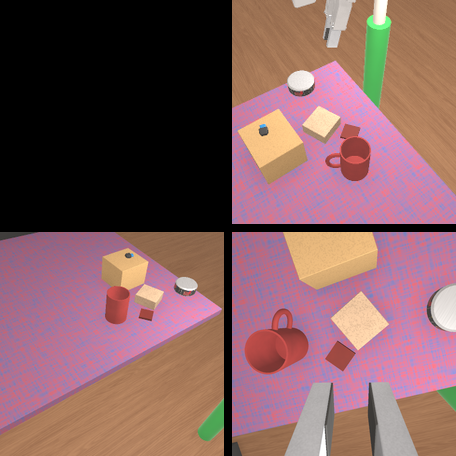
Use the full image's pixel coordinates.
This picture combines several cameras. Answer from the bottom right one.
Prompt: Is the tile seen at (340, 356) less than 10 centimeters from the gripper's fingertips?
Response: no

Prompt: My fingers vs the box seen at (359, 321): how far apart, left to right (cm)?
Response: right 1.6 centimeters

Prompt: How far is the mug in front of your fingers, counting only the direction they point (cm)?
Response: 28.2 centimeters

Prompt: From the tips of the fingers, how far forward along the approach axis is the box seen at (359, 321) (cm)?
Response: 25.9 centimeters

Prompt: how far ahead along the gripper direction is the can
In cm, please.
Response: 24.9 centimeters

